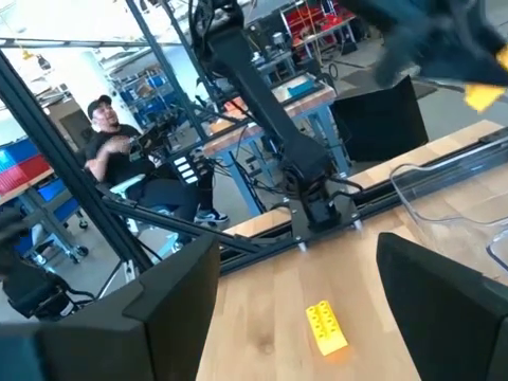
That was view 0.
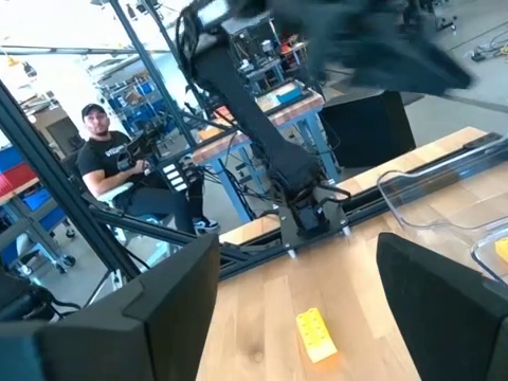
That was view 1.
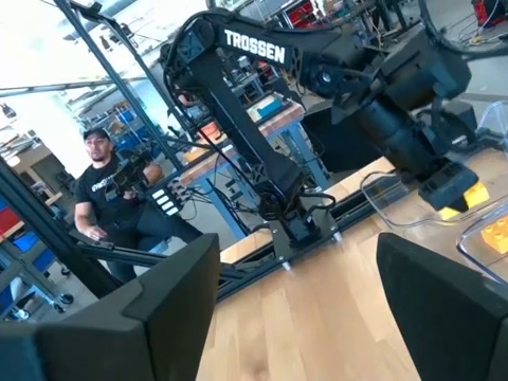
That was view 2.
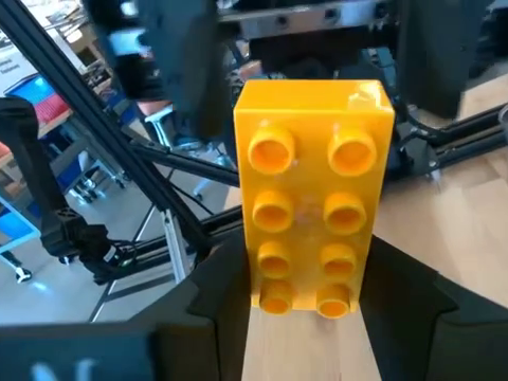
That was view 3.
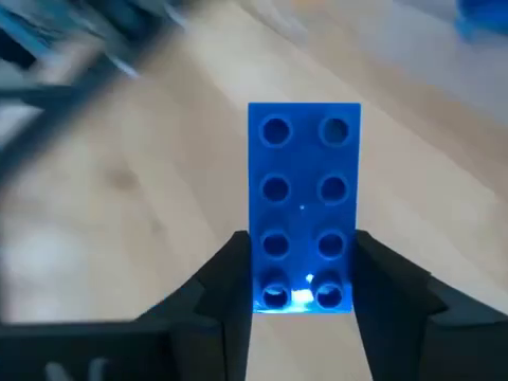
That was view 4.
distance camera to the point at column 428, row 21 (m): 0.3
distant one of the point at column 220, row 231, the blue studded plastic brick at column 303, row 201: point at column 220, row 231
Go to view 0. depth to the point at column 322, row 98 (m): 1.7
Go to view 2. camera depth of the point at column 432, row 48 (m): 0.3
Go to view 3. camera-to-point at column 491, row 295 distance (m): 0.3
